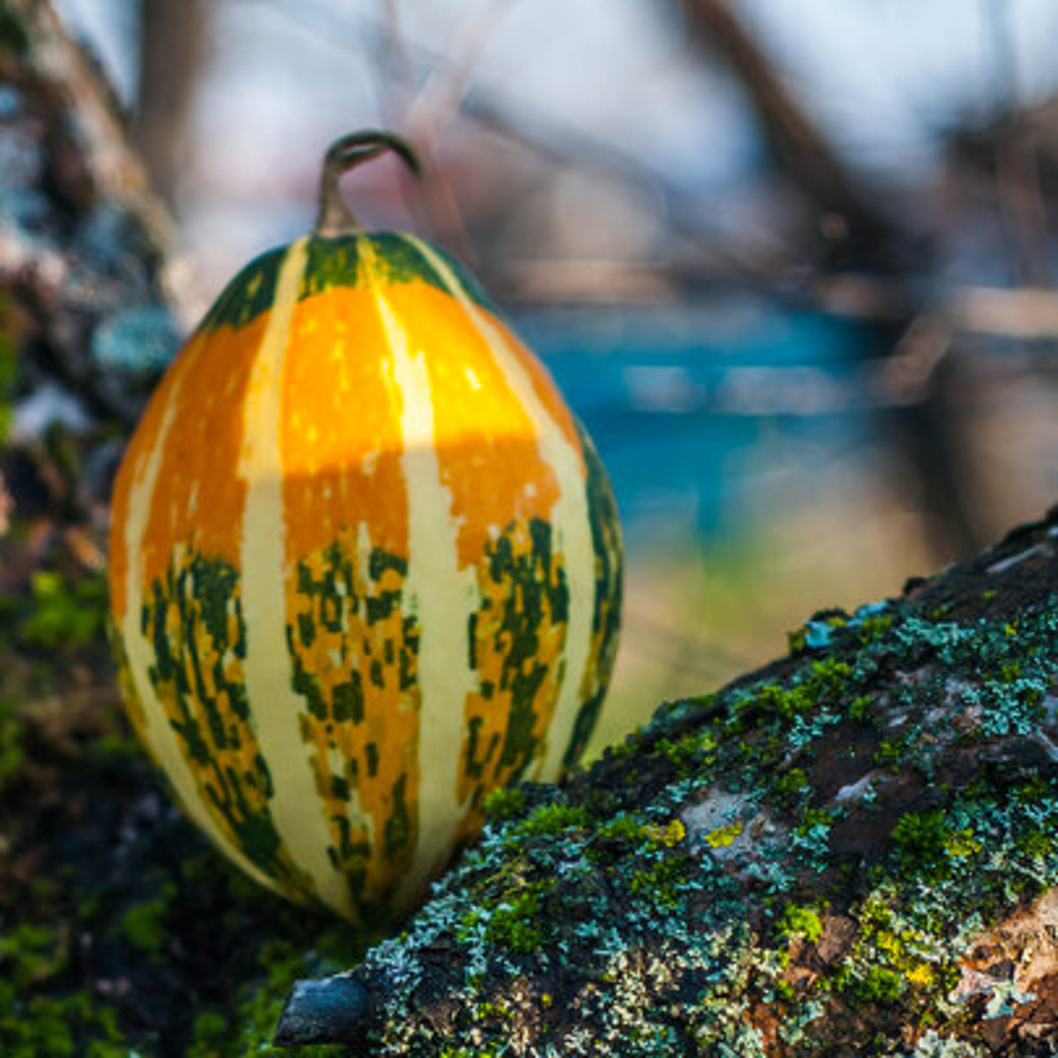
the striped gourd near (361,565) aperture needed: 8.3 centimetres.
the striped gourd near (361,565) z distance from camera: 31.3 centimetres.
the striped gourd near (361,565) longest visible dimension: 12.7 centimetres.
